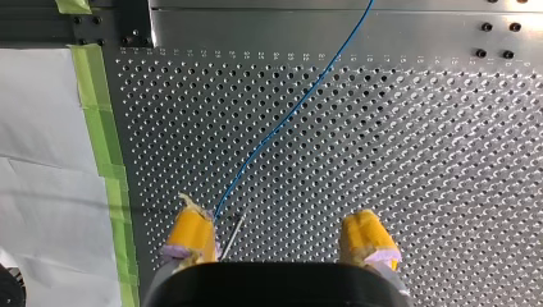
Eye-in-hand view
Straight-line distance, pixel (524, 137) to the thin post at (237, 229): forty-one centimetres.
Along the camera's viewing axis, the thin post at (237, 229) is sixty-one centimetres out.
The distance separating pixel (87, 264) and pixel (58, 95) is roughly thirty-four centimetres.
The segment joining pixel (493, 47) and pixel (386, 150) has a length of seventeen centimetres.
